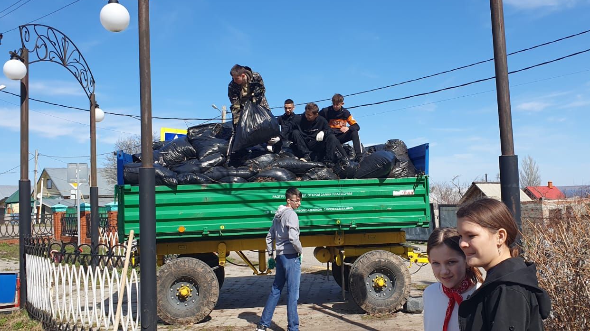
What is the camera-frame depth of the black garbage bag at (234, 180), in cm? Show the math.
Edge pixels: (218, 180), (247, 180)
Actual size across the view: about 39.7 cm
Size in the image = 247 - 218 = 29 px
Focal length: about 530 px
Distance = focal length * actual size / size in the image = 530 * 39.7 / 29 = 725.6 cm
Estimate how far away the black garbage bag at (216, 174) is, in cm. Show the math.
Edge pixels: (208, 177), (226, 169)
Actual size across the view: about 28.3 cm
Size in the image = sqrt((226 - 208)^2 + (177 - 169)^2) = 20 px
Distance = focal length * actual size / size in the image = 530 * 28.3 / 20 = 750.0 cm
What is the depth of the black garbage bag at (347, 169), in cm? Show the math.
Edge pixels: (333, 171), (359, 164)
Actual size across the view: about 38.5 cm
Size in the image = sqrt((359 - 333)^2 + (171 - 164)^2) = 27 px
Distance = focal length * actual size / size in the image = 530 * 38.5 / 27 = 755.7 cm
